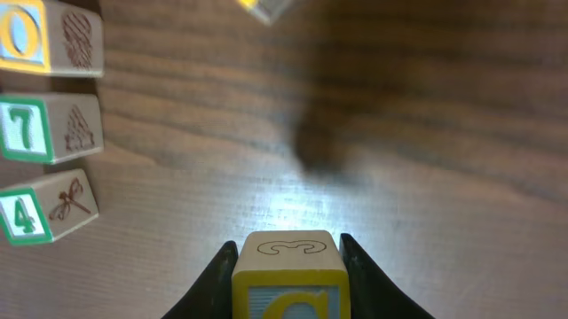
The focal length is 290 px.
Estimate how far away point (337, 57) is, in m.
0.13
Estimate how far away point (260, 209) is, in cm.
15.1
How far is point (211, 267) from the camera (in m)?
0.08
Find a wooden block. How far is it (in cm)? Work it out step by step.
Pixel: (290, 279)
Opposite edges: (232, 275), (347, 275)
Span in the image = 347 - 232 = 115 px
Actual span ~ 2.9 cm
Distance = focal length * actual span / span in the image = 290 * 2.9 / 115 = 7.3 cm
